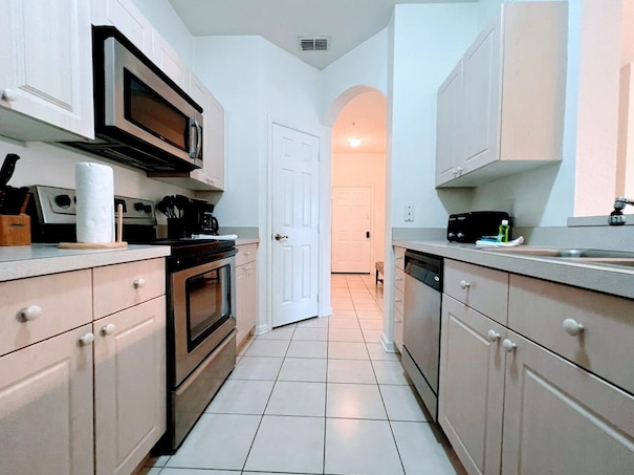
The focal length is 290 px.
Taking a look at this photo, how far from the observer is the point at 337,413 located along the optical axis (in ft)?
5.04

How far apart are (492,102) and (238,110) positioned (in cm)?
213

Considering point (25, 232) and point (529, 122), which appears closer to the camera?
point (25, 232)

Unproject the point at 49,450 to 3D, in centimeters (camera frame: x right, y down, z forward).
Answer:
(-65, 52, 71)

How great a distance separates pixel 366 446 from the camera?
4.28 ft

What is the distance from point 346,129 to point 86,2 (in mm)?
4200

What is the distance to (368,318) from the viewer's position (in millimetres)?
3290

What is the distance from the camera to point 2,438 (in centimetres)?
61

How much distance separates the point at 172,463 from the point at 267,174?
2.25 m

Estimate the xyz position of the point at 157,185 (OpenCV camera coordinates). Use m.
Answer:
(-1.25, -0.41, 2.31)

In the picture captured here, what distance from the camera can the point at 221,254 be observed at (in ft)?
5.82

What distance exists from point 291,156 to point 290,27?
1.11 meters

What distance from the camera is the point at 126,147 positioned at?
1542 mm

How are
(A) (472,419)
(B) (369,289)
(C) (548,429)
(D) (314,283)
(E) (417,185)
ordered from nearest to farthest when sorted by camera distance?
(C) (548,429), (A) (472,419), (E) (417,185), (D) (314,283), (B) (369,289)

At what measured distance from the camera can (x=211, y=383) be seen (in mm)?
1608

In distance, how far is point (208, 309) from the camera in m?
1.62

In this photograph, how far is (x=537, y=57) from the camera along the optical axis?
145 cm

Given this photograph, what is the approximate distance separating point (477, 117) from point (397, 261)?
3.56ft

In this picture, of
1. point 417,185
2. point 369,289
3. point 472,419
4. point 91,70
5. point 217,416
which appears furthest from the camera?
point 369,289

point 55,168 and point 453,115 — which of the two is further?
point 453,115

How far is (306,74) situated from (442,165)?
6.07 ft

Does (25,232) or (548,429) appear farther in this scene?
(25,232)

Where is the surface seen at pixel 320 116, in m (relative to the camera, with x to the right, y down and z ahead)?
(0.04, -1.34, 3.25)
